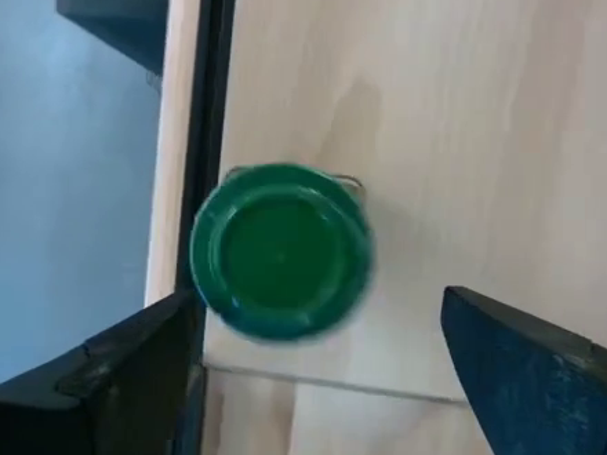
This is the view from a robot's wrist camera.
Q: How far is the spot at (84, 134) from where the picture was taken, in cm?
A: 102.9 cm
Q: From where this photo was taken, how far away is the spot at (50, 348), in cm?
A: 109.2 cm
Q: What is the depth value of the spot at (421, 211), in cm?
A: 20.6 cm
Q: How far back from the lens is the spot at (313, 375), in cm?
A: 21.8 cm
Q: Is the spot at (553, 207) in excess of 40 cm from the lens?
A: no
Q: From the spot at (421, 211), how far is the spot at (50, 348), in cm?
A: 117.0 cm
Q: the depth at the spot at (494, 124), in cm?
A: 20.2 cm
